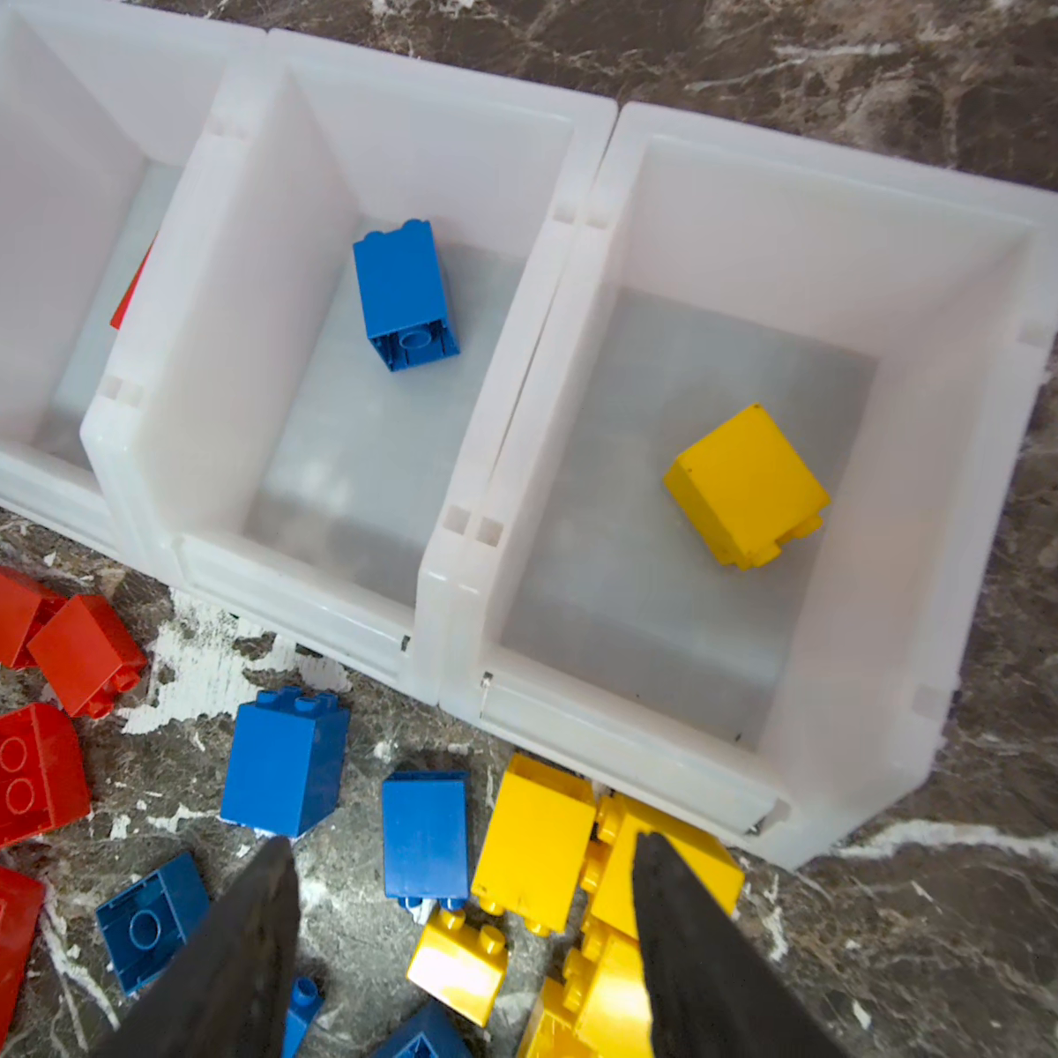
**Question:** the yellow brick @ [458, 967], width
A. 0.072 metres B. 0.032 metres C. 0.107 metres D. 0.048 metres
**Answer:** B.

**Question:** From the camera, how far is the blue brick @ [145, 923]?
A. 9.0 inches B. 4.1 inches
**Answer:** A.

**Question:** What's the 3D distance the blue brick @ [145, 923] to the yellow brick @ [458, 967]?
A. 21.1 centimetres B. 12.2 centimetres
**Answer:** B.

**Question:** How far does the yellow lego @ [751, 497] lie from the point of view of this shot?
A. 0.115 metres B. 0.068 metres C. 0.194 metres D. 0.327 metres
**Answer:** C.

